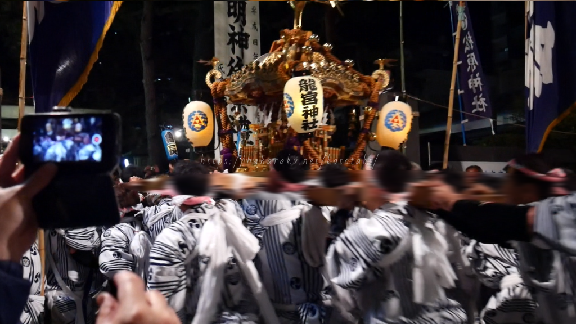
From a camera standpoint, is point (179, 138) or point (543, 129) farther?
point (179, 138)

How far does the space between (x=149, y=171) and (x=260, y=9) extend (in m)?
5.12

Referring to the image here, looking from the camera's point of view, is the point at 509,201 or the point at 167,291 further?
the point at 167,291

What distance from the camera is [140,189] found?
131 cm

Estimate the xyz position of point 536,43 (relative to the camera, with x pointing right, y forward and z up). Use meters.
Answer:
(1.75, 3.28, 0.84)

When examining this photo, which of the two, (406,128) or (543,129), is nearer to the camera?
(543,129)

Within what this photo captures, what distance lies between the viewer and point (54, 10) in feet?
5.81

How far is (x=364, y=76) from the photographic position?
20.2 feet

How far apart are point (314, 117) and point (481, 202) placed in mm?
3921

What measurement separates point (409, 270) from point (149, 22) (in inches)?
311

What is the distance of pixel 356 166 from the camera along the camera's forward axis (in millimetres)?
5812

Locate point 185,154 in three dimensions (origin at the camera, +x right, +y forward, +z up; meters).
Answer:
(-1.89, 8.53, 0.14)

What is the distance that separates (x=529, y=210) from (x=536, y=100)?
2.27 metres

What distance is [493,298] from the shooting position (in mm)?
2521

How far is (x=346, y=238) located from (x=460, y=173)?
97cm

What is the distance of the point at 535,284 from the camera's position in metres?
2.02

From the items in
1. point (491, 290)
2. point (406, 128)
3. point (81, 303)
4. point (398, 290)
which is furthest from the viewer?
point (406, 128)

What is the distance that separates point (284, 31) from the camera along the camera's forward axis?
5.99 m

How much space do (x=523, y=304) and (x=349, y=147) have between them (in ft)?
14.9

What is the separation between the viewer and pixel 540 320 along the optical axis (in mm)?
2111

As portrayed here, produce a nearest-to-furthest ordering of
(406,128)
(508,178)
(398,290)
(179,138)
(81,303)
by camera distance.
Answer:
(508,178) → (398,290) → (81,303) → (406,128) → (179,138)

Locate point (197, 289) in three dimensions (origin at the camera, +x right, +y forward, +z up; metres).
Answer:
(-0.42, 2.13, -0.59)

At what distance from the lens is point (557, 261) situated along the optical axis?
194 centimetres
